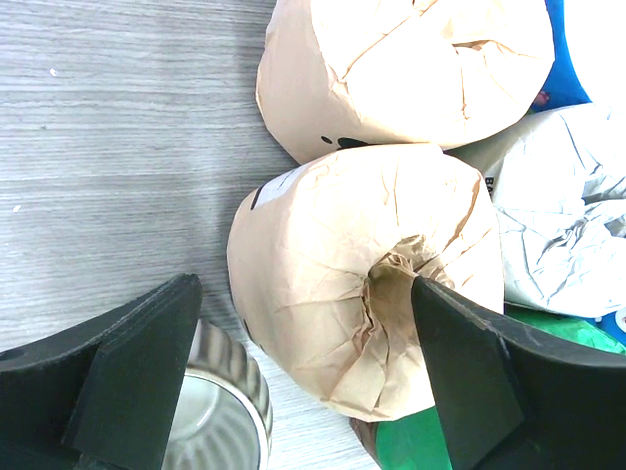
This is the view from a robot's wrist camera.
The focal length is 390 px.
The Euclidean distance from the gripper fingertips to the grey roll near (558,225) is 108 millimeters.
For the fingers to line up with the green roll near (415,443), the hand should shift 51 millimeters to the right.
